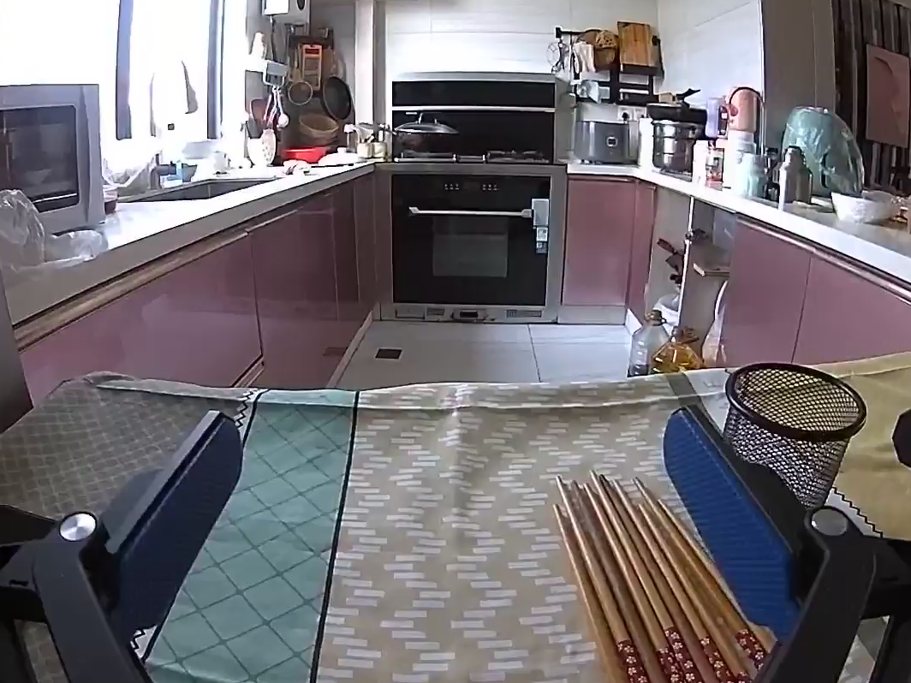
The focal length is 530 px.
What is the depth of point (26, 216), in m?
0.458
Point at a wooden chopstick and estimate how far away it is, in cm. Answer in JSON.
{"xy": [646, 677], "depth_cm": 17.1}
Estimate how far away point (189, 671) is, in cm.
16.7
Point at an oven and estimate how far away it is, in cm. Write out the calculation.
Location: (474, 229)
Endpoints: (392, 240), (562, 243)
Size in pixels = sqrt((562 - 392)^2 + (243 - 240)^2) = 170 px
Real size: about 81.3 cm
Depth = focal length * real size / size in pixels = 530 * 81.3 / 170 = 253.5 cm
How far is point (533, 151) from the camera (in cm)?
276.0
